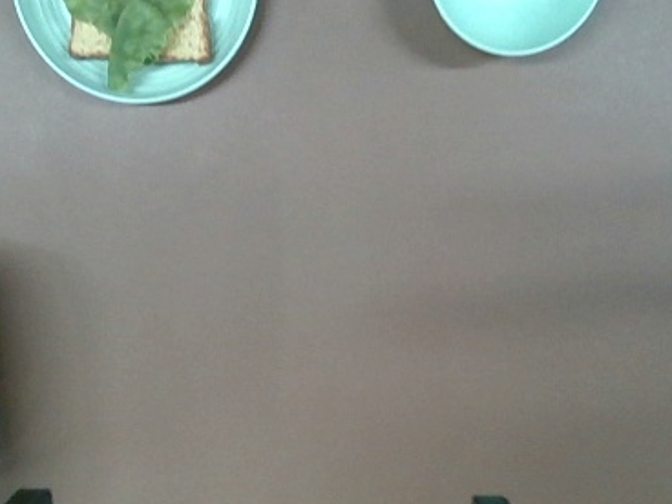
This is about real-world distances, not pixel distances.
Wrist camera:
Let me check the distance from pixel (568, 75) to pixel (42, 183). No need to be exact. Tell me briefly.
Pixel (568, 75) and pixel (42, 183) sit about 463 millimetres from each other.
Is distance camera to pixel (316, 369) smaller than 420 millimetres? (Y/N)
N
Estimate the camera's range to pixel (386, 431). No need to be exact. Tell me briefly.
Judging by eye, pixel (386, 431) is 660 millimetres from the camera.
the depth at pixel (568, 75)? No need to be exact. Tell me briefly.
Measured from the camera, pixel (568, 75) is 608 millimetres away.
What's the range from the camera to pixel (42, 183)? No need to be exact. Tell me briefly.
The range from the camera to pixel (42, 183) is 612 millimetres.
